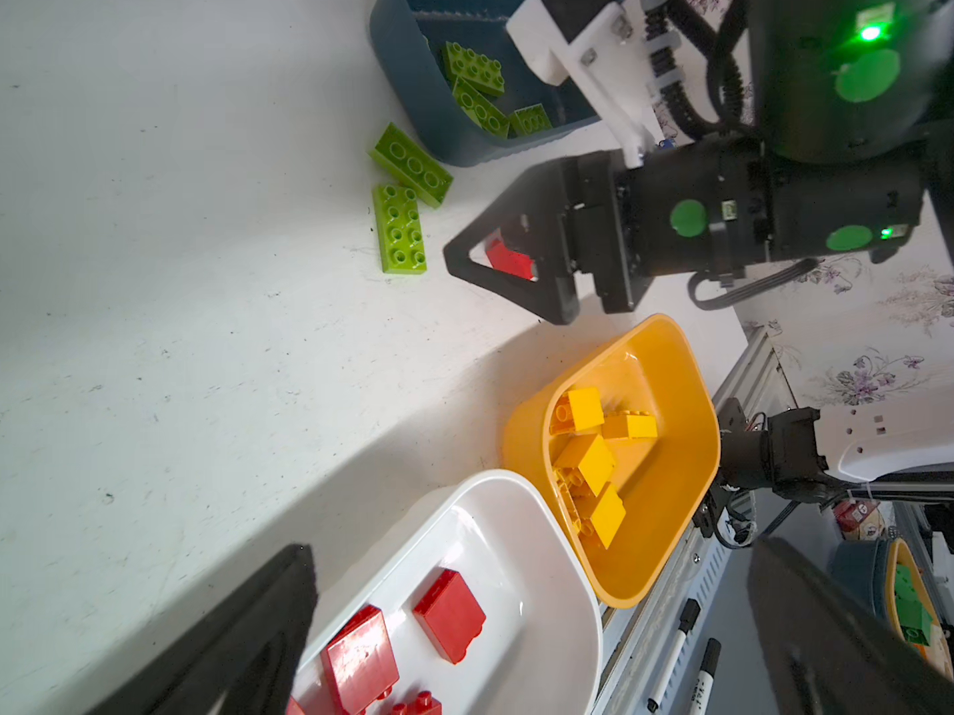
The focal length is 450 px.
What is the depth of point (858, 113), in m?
0.14
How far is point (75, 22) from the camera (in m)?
0.24
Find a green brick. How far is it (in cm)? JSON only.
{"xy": [396, 152], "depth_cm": 35.0}
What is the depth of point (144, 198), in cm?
24.4
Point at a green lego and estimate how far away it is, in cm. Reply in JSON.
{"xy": [472, 66], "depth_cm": 42.3}
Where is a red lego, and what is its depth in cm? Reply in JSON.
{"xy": [449, 613], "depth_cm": 28.6}
